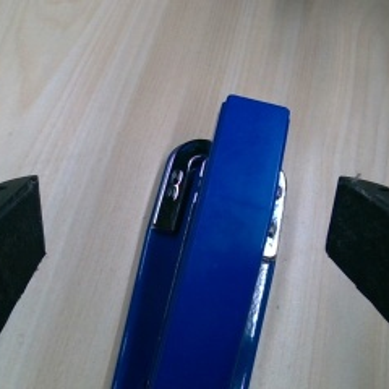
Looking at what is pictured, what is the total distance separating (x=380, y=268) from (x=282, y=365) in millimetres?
83

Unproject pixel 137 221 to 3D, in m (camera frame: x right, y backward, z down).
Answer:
(-0.027, -0.163, 0.012)

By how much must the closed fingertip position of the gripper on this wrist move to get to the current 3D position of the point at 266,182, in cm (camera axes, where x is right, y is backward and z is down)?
(2.3, -0.6, -0.6)

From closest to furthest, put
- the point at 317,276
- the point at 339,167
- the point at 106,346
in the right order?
the point at 106,346, the point at 317,276, the point at 339,167

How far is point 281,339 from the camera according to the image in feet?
0.498

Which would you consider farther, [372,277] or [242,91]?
[242,91]

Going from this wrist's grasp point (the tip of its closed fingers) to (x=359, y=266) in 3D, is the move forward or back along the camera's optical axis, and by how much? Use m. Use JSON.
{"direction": "back", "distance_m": 0.020}

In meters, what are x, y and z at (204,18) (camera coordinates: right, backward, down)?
(0.006, -0.211, -0.105)

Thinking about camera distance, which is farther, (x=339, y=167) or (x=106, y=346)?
(x=339, y=167)

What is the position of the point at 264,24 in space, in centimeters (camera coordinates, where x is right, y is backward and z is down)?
(4.2, -21.4, -10.2)

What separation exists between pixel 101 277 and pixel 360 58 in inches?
7.45

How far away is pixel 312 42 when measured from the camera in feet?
0.699

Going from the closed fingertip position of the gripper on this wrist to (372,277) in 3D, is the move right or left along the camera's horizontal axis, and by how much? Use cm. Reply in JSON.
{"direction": "right", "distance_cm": 4.3}

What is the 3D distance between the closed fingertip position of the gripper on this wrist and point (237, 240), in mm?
18

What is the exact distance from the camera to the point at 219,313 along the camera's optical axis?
0.106 meters

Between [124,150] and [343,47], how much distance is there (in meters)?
0.144

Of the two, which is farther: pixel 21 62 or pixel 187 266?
pixel 21 62

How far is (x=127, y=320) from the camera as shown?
0.459ft

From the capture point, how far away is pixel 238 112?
0.404 feet

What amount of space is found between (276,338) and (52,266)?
101mm

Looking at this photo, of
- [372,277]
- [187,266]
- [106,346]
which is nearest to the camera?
[372,277]

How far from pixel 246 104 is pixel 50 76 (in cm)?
11.9

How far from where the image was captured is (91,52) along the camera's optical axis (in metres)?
0.194

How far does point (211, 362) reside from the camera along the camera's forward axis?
0.337ft

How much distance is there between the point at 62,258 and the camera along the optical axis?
0.502 feet

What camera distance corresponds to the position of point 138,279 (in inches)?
5.68

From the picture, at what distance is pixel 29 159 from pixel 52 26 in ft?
0.284
